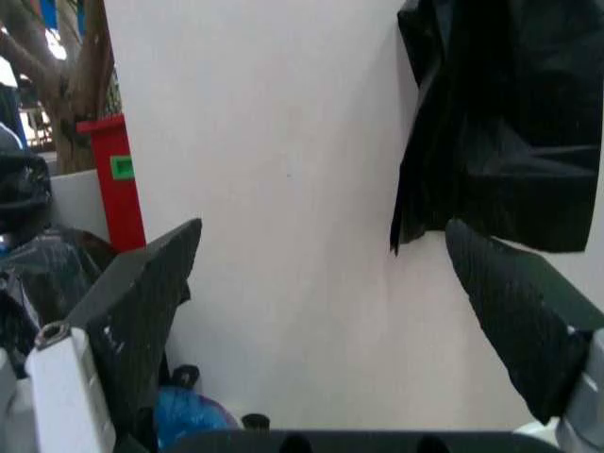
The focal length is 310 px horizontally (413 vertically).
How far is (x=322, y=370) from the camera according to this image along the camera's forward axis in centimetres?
60.6

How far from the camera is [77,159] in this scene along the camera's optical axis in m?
0.85

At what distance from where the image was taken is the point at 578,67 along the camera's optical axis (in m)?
0.37

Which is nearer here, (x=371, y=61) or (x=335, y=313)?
(x=371, y=61)

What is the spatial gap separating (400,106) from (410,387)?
410mm

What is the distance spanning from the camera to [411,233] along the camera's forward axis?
479mm

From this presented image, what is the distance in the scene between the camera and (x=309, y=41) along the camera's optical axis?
465 mm

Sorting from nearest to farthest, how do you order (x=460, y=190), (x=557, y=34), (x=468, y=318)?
(x=557, y=34) → (x=460, y=190) → (x=468, y=318)

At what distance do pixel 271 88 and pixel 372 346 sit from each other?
40.0 centimetres

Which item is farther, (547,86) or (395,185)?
(395,185)

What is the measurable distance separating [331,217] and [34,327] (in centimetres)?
44.4

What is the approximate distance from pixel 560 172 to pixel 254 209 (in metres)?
0.44

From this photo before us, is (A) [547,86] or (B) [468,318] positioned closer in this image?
(A) [547,86]

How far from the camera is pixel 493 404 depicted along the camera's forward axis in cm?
61.6

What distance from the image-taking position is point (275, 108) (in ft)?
1.60

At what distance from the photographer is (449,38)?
38.4cm

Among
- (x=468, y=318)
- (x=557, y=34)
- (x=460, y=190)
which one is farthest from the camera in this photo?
(x=468, y=318)

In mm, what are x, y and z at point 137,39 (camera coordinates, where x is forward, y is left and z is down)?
(465, 248, -215)

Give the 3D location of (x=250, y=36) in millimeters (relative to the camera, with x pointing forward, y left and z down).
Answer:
(463, 74, -217)

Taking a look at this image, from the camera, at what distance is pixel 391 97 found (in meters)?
0.48

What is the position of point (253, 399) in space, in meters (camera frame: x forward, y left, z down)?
(0.627, 0.094, 0.266)

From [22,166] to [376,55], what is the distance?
74.8 cm

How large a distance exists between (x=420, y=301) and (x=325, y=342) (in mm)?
187
